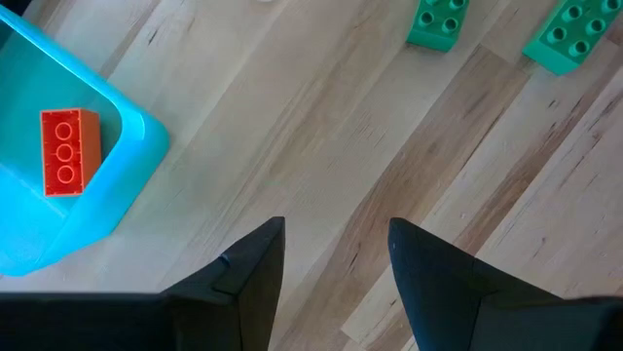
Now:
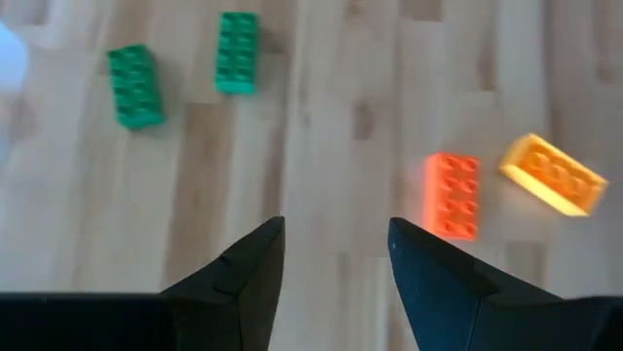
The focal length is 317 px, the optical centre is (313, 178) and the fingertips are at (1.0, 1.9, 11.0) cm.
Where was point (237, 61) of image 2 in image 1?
[581, 31]
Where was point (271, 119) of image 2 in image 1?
[558, 114]
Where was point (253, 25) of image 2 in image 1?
out of view
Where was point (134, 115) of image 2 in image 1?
[433, 30]
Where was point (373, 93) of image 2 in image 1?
out of view
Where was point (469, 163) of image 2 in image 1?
out of view
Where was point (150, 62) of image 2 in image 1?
out of view
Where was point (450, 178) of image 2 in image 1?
out of view
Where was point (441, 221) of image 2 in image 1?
out of view
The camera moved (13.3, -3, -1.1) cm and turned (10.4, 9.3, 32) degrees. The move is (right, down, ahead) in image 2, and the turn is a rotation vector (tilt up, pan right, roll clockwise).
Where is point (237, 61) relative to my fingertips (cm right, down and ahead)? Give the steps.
Same point in image 1: (581, 31)
Lens distortion: small
With the camera's turn undone = (581, 31) rotated by (-10.4, -9.3, -32) degrees = (406, 19)
Disparity in x = 406 - 237 = 169 px
Pixels from centre = 406 - 313 = 93 px
Depth = (focal length × move right - pixels from centre × move ahead) / disparity = (317 × 13.3 - 93 × (-1.1)) / 169 = (4216.1 - (-102.3)) / 169 = 4318.4 / 169 = 25.6 cm
Right of the camera = (x - centre x) × depth / focal length = (237 - 313) × 25.6 / 317 = -6.1 cm
Down from the camera = (y - centre y) × depth / focal length = (61 - 178) × 25.6 / 317 = -9.4 cm
Offset = (right, down, depth) - fingertips = (-6.1, -9.4, 25.6) - (1.0, 1.9, 11.0) = (-7.1, -11.3, 14.6) cm
Between the fingers? no
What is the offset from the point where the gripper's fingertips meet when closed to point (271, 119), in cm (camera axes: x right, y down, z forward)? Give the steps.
Same point in image 1: (558, 114)
Lens distortion: small
With the camera's turn undone = (558, 114) rotated by (-10.4, -9.3, -32) degrees = (432, 82)
Disparity in x = 432 - 271 = 161 px
Pixels from centre = 432 - 313 = 119 px
Depth = (focal length × move right - pixels from centre × move ahead) / disparity = (317 × 13.3 - 119 × (-1.1)) / 161 = (4216.1 - (-130.9)) / 161 = 4347 / 161 = 27.0 cm
Right of the camera = (x - centre x) × depth / focal length = (271 - 313) × 27.0 / 317 = -3.6 cm
Down from the camera = (y - centre y) × depth / focal length = (119 - 178) × 27.0 / 317 = -5.0 cm
Offset = (right, down, depth) - fingertips = (-3.6, -5.0, 27.0) - (1.0, 1.9, 11.0) = (-4.6, -6.9, 16.0) cm
Between the fingers? no
